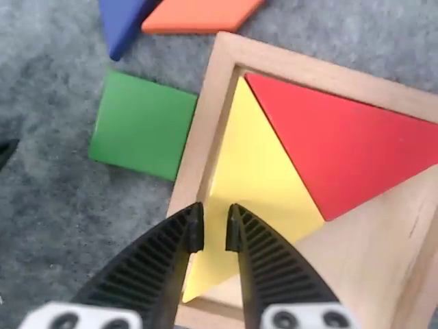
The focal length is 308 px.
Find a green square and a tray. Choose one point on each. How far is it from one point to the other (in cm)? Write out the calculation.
Green square: pixel (144, 123), depth ≈ 12.1 cm
Tray: pixel (204, 131), depth ≈ 12.2 cm
Gap across the image ≈ 2.3 cm
Depth gap = 12.2 - 12.1 = 0.1 cm
Total distance = sqrt(gap across the image^2 + depth gap^2) = sqrt(2.3^2 + 0.1^2) = 2.3 cm
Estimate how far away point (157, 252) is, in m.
0.093
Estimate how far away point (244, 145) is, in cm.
12.4
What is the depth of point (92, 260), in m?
0.139
